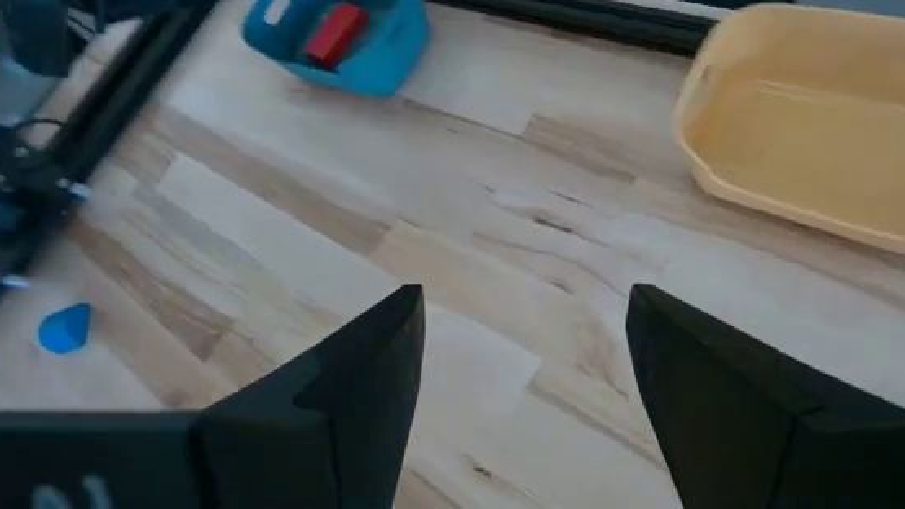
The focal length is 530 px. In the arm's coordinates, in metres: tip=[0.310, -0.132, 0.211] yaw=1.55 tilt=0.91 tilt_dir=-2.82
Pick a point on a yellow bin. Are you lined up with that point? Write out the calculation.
Yellow bin: pixel (840, 116)
Going straight down, the gripper lands at: (653, 422)
Gap right in the image ~ 0.130 m
Gap up in the image ~ 0.161 m
Image right, in the arm's axes = (cos(yaw), sin(yaw)) = (cos(1.55), sin(1.55)) = (0.021, 1.000)
Image up, in the arm's axes = (-sin(yaw), cos(yaw)) = (-1.000, 0.021)
Move = gap right * image right + gap up * image up = 0.130 * (0.021, 1.000) + 0.161 * (-1.000, 0.021) = (-0.158, 0.133) m
Goal = tip + move = (0.310, -0.132) + (-0.158, 0.133) = (0.152, 0.001) m
Length of the move = sqrt((-0.158)**2 + 0.133**2) = 0.207 m
Lined up (within 0.02 m)? 0.207 >= 0.02, so no
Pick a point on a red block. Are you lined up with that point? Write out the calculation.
Red block: pixel (331, 33)
Going straight down, the gripper lands at: (653, 422)
Gap right in the image ~ -0.231 m
Gap up in the image ~ 0.340 m
Image right, in the arm's axes = (cos(yaw), sin(yaw)) = (cos(1.55), sin(1.55)) = (0.021, 1.000)
Image up, in the arm's axes = (-sin(yaw), cos(yaw)) = (-1.000, 0.021)
Move = gap right * image right + gap up * image up = -0.231 * (0.021, 1.000) + 0.340 * (-1.000, 0.021) = (-0.345, -0.224) m
Goal = tip + move = (0.310, -0.132) + (-0.345, -0.224) = (-0.035, -0.356) m
Length of the move = sqrt((-0.345)**2 + (-0.224)**2) = 0.411 m
Lined up (within 0.02 m)? 0.411 >= 0.02, so no
